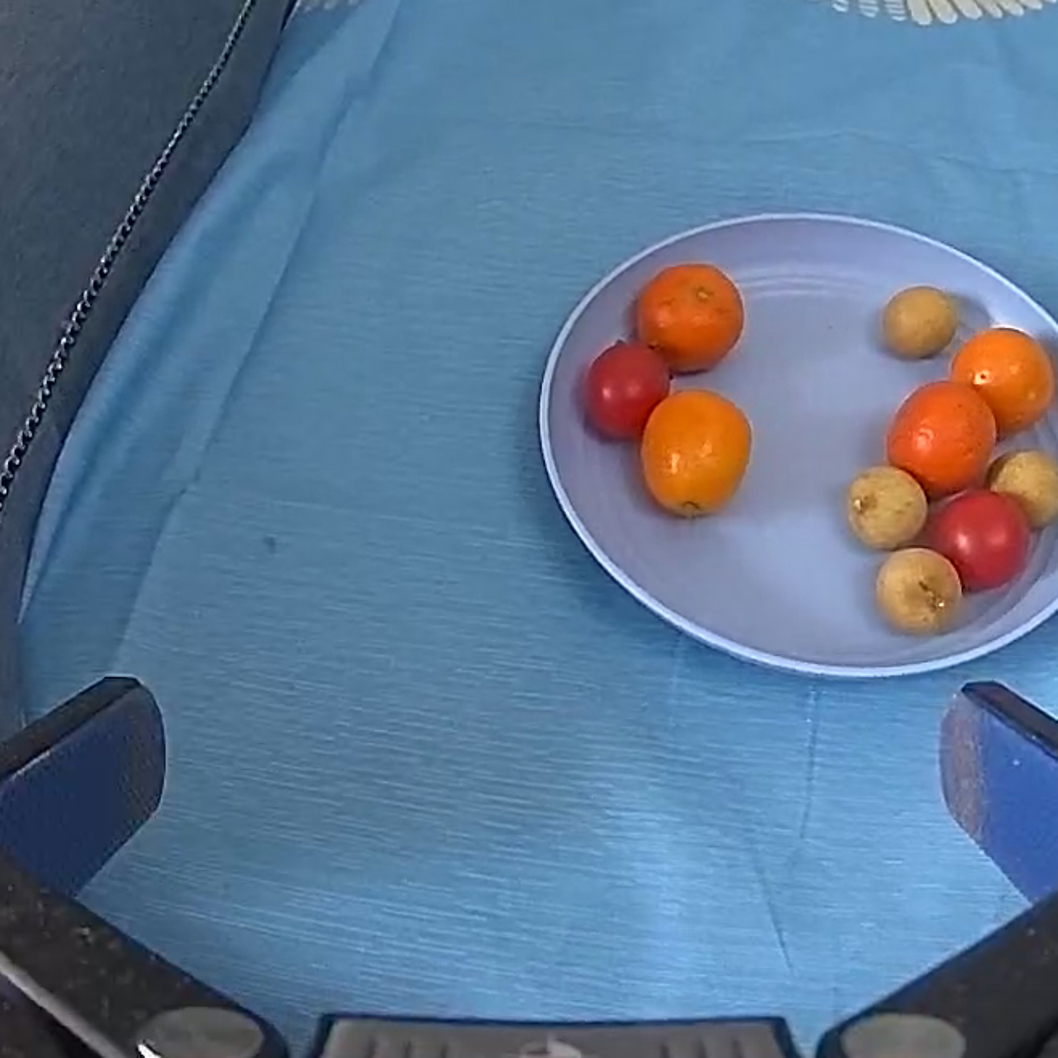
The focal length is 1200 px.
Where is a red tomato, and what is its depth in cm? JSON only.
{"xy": [624, 383], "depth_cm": 39.7}
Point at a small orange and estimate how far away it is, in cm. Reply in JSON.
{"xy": [695, 441], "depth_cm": 37.6}
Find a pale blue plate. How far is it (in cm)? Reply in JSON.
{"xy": [767, 579], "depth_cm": 37.3}
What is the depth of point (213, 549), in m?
0.39
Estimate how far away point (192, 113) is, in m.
0.49
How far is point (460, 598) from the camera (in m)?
0.38
